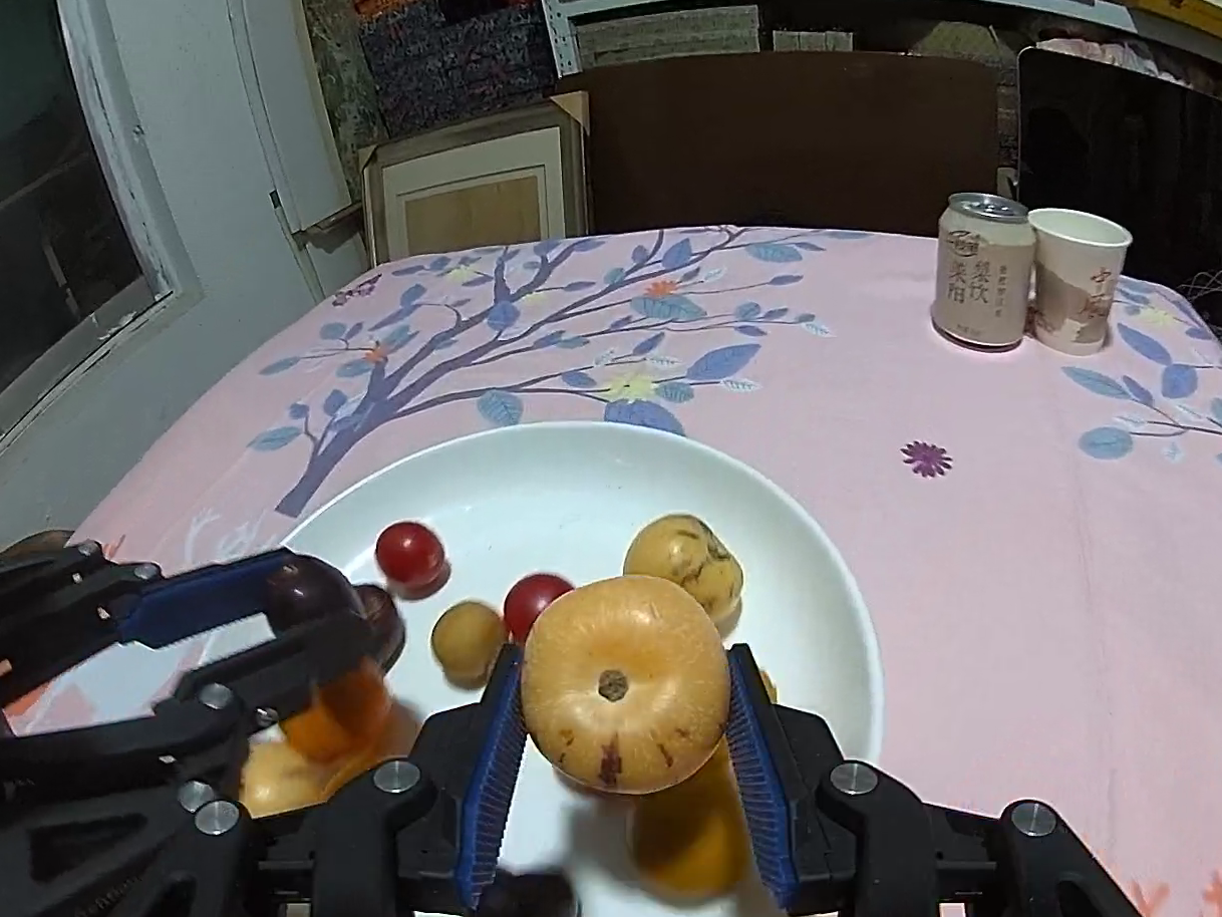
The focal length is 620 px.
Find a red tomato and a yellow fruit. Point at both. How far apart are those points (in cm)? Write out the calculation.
Red tomato: at (515, 607), depth ≈ 21.6 cm
Yellow fruit: at (676, 548), depth ≈ 20.3 cm
Offset across the image ≈ 6.1 cm
Depth offset = 21.6 - 20.3 = 1.3 cm
Total distance = √(offset across the image² + depth offset²) = √(6.1² + 1.3²) = 6.2 cm
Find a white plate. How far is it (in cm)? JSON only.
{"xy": [543, 498], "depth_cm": 27.9}
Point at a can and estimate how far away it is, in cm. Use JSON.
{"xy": [983, 236], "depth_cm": 29.7}
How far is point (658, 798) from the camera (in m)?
0.149
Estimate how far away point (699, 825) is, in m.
0.141
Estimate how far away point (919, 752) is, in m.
0.179
